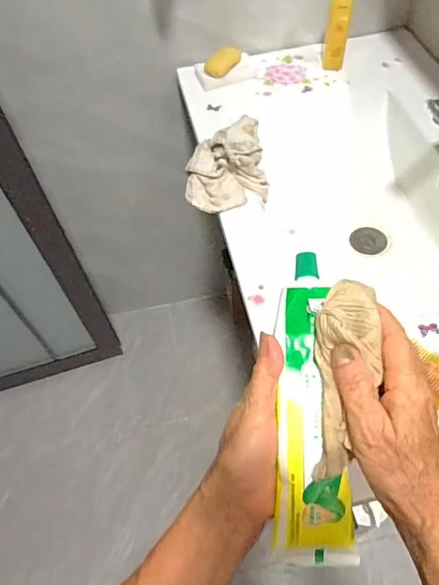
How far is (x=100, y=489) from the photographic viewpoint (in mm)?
1241

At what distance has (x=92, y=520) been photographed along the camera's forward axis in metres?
1.206

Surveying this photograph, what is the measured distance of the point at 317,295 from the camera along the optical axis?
12.67 inches

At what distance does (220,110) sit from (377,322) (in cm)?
61.1

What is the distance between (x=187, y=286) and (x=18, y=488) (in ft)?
2.431

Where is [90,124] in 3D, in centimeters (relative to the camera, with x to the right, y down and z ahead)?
(-29.2, -38.0, 103.0)

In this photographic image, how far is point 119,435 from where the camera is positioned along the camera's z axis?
1303mm

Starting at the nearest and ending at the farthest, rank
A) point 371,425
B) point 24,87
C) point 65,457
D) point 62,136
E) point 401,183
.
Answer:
point 371,425 → point 401,183 → point 24,87 → point 62,136 → point 65,457

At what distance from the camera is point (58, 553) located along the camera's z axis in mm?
1172

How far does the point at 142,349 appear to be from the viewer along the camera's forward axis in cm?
140.6

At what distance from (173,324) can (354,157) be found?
2.604 feet

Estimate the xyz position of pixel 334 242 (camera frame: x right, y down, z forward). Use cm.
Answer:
(19.7, -8.5, 78.0)

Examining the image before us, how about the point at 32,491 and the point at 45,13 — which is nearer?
the point at 45,13

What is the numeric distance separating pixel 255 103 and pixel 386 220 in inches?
12.22

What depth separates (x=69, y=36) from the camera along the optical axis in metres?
0.863

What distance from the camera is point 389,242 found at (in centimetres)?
77.1

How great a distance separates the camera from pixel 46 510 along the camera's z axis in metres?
1.228

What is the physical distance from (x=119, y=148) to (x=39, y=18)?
1.058 feet

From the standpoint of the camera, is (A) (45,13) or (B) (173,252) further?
(B) (173,252)

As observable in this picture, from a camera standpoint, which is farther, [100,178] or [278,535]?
[100,178]

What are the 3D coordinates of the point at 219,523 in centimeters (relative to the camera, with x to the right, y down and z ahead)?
(0.0, 15.3, 30.0)

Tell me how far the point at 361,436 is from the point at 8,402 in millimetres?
1284

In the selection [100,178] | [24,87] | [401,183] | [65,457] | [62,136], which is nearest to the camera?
[401,183]
